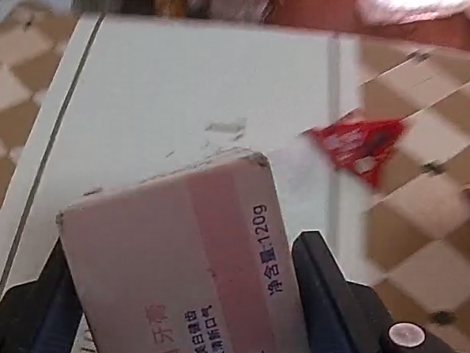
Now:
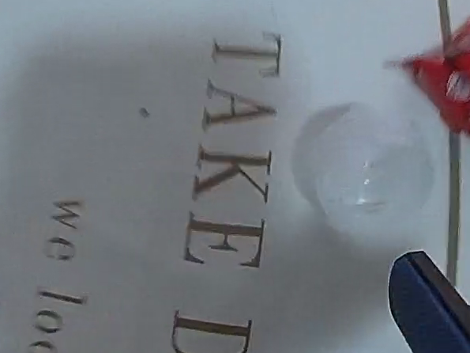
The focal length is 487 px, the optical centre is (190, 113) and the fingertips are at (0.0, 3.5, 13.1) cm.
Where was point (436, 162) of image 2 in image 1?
[323, 183]
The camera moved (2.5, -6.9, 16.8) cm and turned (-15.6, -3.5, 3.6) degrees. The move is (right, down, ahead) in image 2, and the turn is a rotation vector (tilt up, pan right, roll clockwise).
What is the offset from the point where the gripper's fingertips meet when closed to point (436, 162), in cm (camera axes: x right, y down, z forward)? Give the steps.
Same point in image 1: (323, 183)
Lens distortion: noticeable, but triangulation still works here
With the camera's turn undone = (323, 183) rotated by (15.6, 3.5, -3.6) degrees = (356, 40)
Parallax in y = 40 - 162 = -122 px
Pixels from centre = 40 - 113 = -73 px
Depth = (focal length * move down - pixels from centre * move ahead) / parallax = (487 * (-6.9) - (-73) * 16.8) / (-122) = (-3360.3 - (-1226.4)) / (-122) = -2133.9 / (-122) = 17.5 cm
Right of the camera: about 9.8 cm
Down from the camera: about 1.9 cm
From the fingertips = (right, down, depth) - fingertips = (9.8, 1.9, 17.5) - (0.0, 3.5, 13.1) = (9.8, -1.6, 4.4) cm
Between the fingers? no
